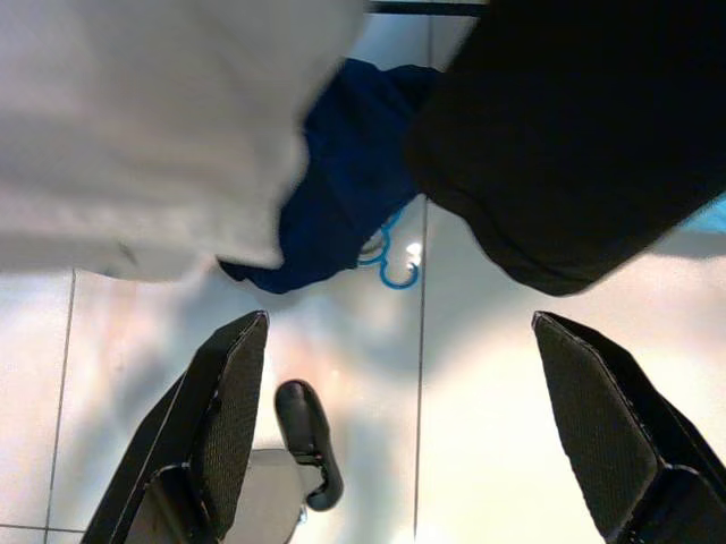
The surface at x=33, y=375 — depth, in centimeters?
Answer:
The surface at x=33, y=375 sits about 71.2 centimeters away.
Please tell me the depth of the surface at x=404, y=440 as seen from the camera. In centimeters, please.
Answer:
That's 66.5 centimeters.
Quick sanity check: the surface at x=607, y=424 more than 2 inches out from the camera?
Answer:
Yep
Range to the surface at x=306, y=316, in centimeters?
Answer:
Close to 69.0 centimeters.
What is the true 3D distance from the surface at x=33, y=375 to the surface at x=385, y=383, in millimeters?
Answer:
I get 552 millimeters.
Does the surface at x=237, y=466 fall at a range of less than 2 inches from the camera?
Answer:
Nope
